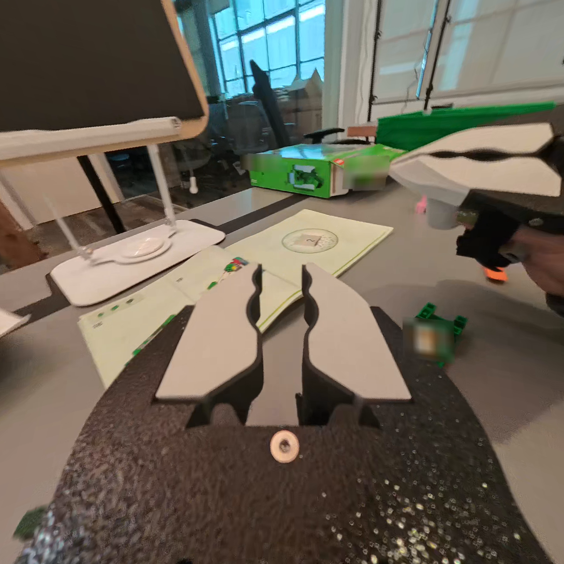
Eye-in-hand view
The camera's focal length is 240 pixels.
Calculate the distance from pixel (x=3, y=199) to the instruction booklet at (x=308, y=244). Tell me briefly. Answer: Around 3.658 m.
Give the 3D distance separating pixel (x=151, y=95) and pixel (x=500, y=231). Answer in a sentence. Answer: I'd say 0.409 m.
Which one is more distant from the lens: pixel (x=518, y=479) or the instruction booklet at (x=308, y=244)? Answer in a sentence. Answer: The instruction booklet at (x=308, y=244) is more distant.
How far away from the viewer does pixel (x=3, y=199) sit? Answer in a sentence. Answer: I'd say 2.437 m.
